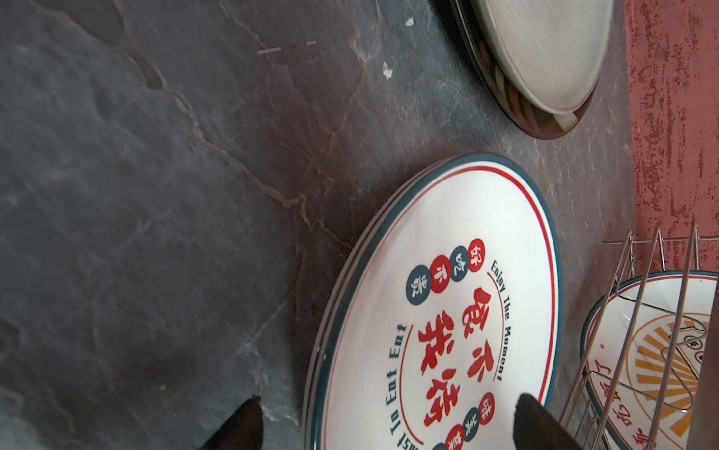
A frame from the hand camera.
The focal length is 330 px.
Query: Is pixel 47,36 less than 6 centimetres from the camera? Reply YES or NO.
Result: NO
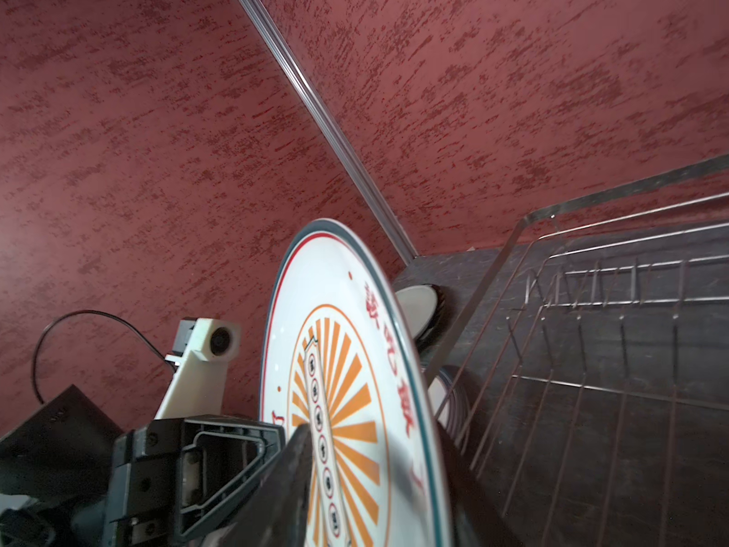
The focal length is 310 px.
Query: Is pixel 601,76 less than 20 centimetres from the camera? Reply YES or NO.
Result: NO
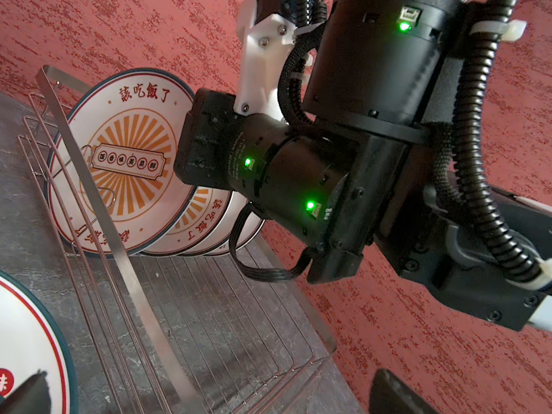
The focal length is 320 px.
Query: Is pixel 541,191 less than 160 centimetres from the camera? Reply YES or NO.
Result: YES
